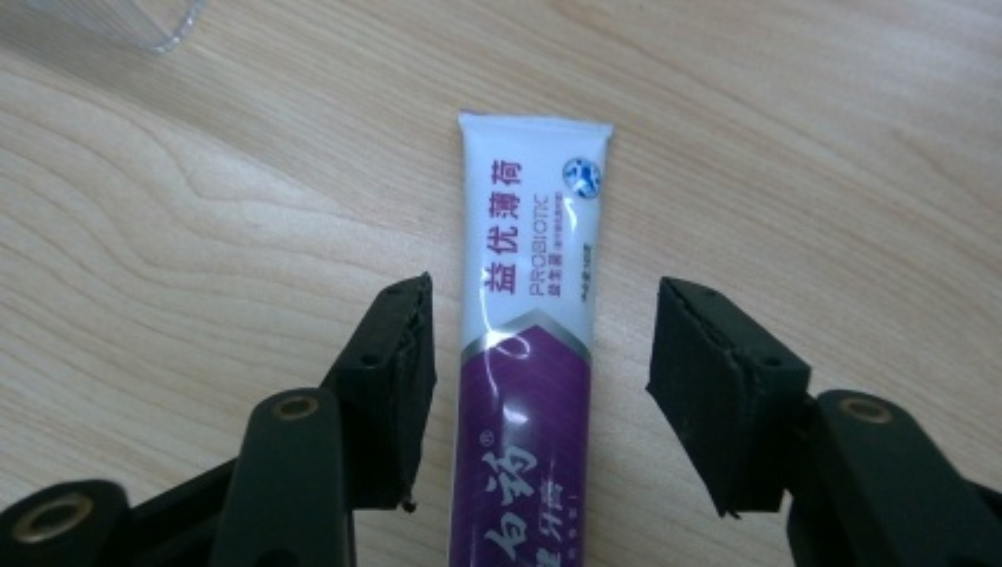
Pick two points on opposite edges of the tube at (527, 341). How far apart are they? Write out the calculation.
Physical size ≈ 3.4 cm
Endpoints: (461, 340), (591, 343)
Apparent size = √((591 - 461)² + (343 - 340)²) = 130 px
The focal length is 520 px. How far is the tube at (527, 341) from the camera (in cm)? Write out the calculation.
Distance = focal length · physical size / apparent size = 520 · 3.4 / 130 = 13.6 cm
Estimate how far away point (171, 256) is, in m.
0.153
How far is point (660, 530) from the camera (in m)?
0.140
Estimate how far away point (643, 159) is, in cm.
16.1
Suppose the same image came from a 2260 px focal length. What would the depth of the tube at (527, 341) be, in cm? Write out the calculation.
Distance = focal length · physical size / apparent size = 2260 · 3.4 / 130 = 59.1 cm
